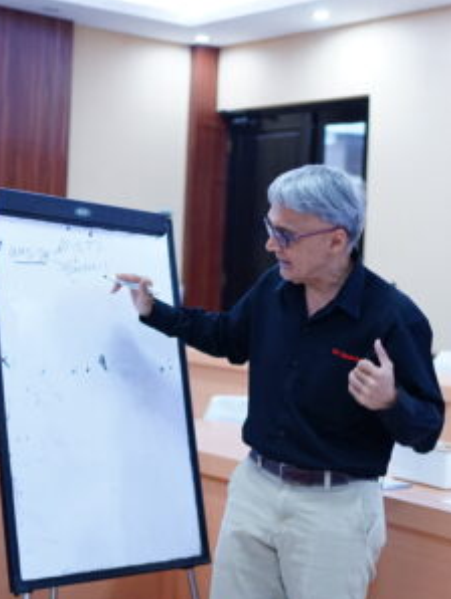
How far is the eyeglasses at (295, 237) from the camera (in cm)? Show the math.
Edge pixels: (264, 217), (342, 229)
Actual size ≈ 17.3 cm
Size in the image = sqrt((342 - 264)^2 + (229 - 217)^2) = 79 px
Focal length ≈ 1170 px
Distance from the camera = focal length * actual size / size in the image = 1170 * 17.3 / 79 = 256.2 cm
